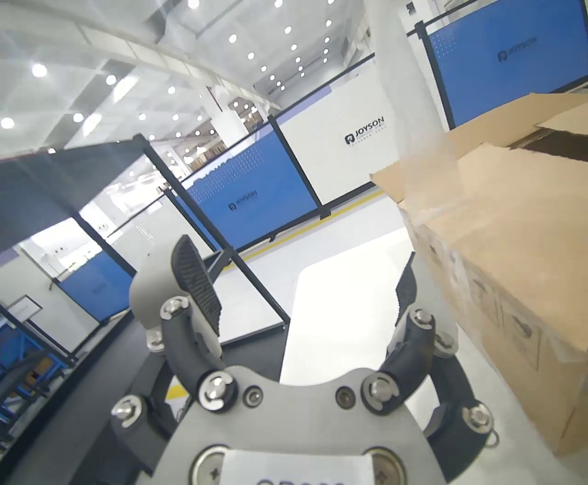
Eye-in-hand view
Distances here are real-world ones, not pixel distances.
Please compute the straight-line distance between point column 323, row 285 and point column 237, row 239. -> 2408 millimetres
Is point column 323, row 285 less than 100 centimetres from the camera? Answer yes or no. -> yes
